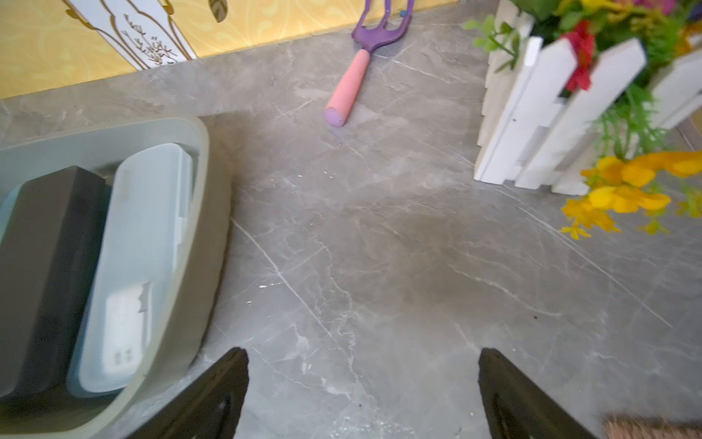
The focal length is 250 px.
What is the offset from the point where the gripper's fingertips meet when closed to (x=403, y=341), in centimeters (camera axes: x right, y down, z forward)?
(3.7, 4.3, 10.9)

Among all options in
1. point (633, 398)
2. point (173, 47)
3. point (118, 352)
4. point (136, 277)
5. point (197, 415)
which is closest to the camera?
point (197, 415)

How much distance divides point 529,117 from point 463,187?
86mm

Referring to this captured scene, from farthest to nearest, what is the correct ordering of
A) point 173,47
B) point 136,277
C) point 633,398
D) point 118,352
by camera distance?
point 173,47 → point 136,277 → point 118,352 → point 633,398

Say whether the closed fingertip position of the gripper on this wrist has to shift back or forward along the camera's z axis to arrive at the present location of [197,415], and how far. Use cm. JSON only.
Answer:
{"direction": "back", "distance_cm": 2.4}

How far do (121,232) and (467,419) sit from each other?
0.332 meters

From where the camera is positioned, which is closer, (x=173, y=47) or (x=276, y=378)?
(x=276, y=378)

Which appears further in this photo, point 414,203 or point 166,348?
point 414,203

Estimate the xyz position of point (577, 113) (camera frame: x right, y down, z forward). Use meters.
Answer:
(0.133, -0.061, 0.150)

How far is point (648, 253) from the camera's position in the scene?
195 mm

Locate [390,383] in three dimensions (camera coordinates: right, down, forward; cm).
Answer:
(2.6, 12.0, 19.5)

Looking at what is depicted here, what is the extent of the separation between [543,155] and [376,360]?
7.84 inches

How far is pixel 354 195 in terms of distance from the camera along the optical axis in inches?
10.12

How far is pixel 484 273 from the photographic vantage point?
0.694ft

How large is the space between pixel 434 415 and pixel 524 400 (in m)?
0.143

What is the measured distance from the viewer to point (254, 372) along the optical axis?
213 millimetres

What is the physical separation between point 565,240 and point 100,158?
1.641 ft

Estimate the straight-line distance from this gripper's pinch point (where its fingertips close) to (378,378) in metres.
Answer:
0.123

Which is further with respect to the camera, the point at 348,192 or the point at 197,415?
the point at 348,192

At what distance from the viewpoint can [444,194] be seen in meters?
0.241

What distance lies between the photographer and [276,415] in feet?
0.653

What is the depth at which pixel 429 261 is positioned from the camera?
0.221m

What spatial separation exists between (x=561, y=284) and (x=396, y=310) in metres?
0.133

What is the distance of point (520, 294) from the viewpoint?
202 mm

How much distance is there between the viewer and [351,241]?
0.240m

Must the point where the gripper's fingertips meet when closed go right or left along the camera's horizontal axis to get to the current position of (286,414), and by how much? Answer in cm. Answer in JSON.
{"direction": "left", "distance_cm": 5.8}

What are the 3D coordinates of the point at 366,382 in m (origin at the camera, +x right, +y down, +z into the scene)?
(0.008, 0.121, 0.198)
